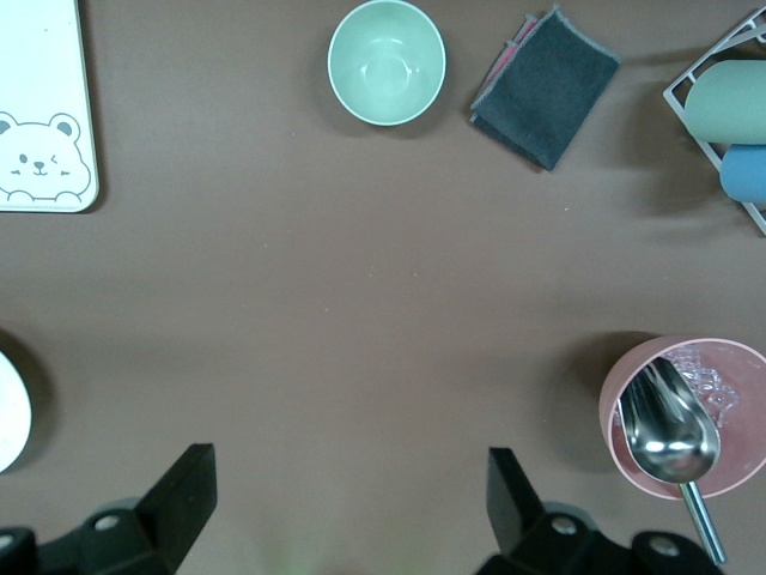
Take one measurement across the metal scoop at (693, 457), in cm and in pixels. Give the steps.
Physical size: about 7.9 cm
Endpoints: (660, 481), (719, 440)
Size in the image = sqrt((719 - 660)^2 + (481 - 440)^2) = 72 px
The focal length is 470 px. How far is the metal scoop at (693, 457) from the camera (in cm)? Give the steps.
Distance from the camera = focal length * physical size / size in the image = 470 * 7.9 / 72 = 51.6 cm
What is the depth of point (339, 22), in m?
0.51
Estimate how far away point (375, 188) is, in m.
0.54
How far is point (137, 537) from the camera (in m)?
0.10
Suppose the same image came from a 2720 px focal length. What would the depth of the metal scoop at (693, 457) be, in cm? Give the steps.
Distance from the camera = focal length * physical size / size in the image = 2720 * 7.9 / 72 = 298.4 cm
